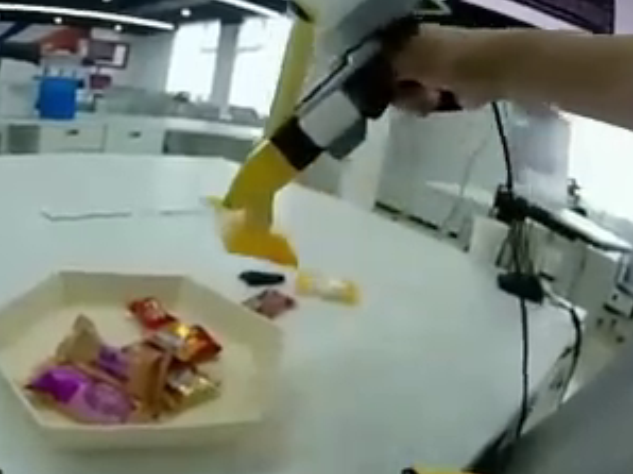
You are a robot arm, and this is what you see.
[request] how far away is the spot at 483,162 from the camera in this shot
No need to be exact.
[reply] 4.63 meters
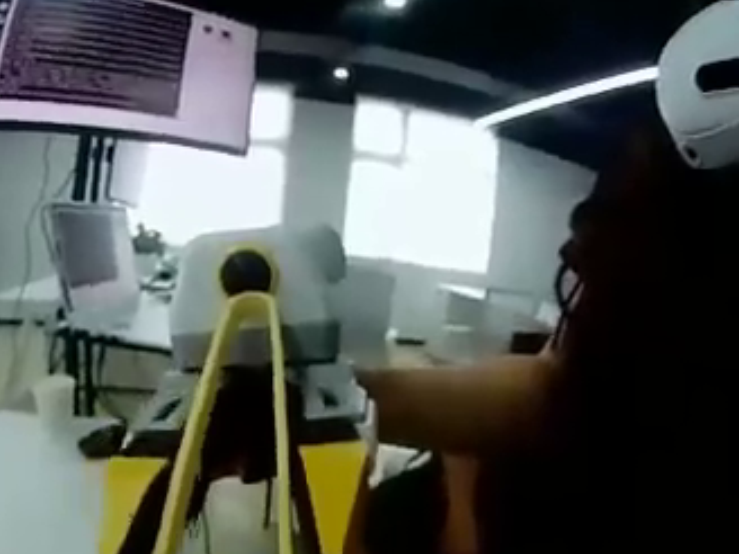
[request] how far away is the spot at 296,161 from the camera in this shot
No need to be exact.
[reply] 4.45 meters
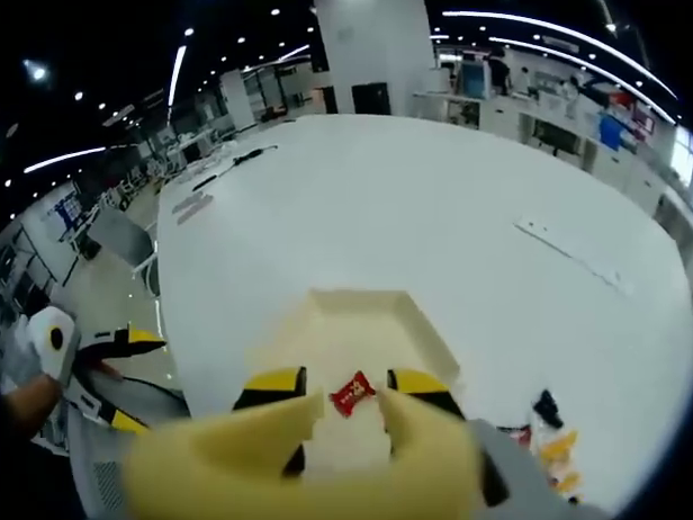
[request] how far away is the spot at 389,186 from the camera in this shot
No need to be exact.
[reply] 0.50 meters
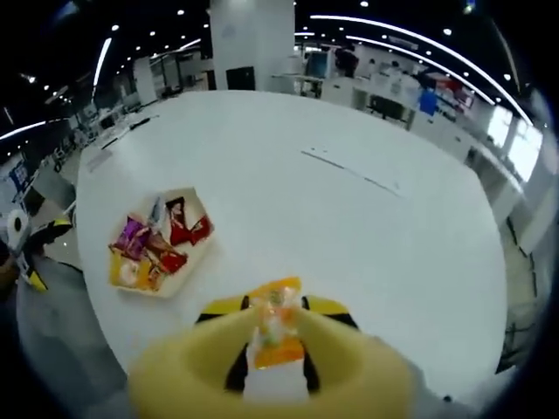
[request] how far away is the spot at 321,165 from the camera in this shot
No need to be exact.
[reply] 0.40 meters
